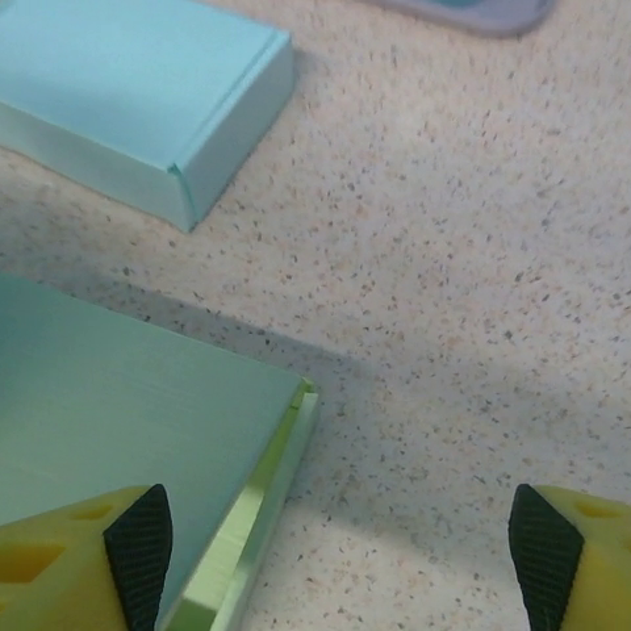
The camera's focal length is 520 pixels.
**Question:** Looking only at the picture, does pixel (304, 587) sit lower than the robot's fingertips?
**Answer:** yes

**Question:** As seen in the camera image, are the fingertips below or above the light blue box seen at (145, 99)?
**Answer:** below

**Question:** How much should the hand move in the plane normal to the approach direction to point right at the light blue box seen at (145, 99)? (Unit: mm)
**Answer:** 92 millimeters left / 59 millimeters up

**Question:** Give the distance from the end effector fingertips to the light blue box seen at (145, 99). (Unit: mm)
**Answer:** approx. 226 millimeters

